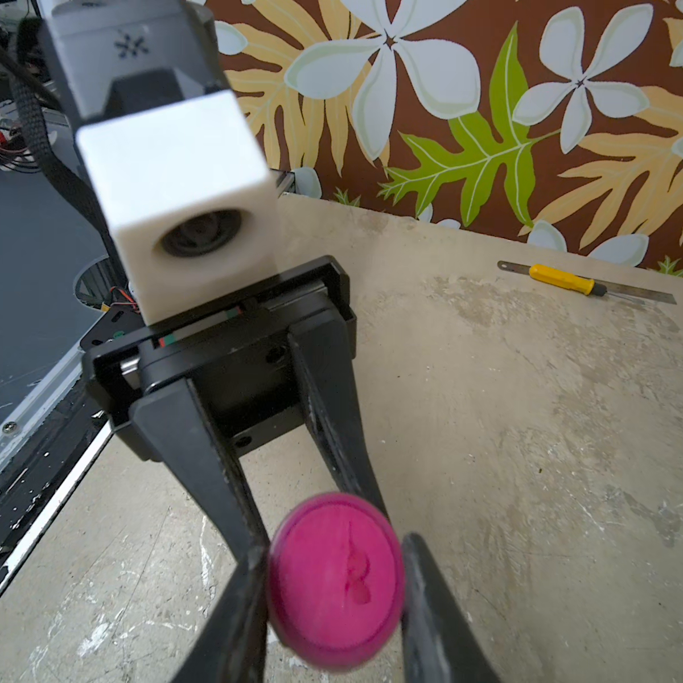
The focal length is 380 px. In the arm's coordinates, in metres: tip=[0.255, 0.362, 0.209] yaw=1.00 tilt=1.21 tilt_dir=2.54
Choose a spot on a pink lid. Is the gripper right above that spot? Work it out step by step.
Pink lid: at (336, 579)
Where the gripper would land: (331, 559)
Offset right in the image ~ 0.000 m
Offset up in the image ~ -0.006 m
Image right, in the arm's axes = (cos(yaw), sin(yaw)) = (cos(1.00), sin(1.00)) = (0.540, 0.841)
Image up, in the arm's axes = (-sin(yaw), cos(yaw)) = (-0.841, 0.540)
Move = offset right * image right + offset up * image up = 0.000 * (0.540, 0.841) + (-0.006) * (-0.841, 0.540) = (0.005, -0.003) m
Goal = tip + move = (0.255, 0.362) + (0.005, -0.003) = (0.260, 0.359) m
Distance to move = sqrt(0.005**2 + (-0.003)**2) = 0.006 m
Lined up (within 0.02 m)? 0.006 < 0.02, so yes
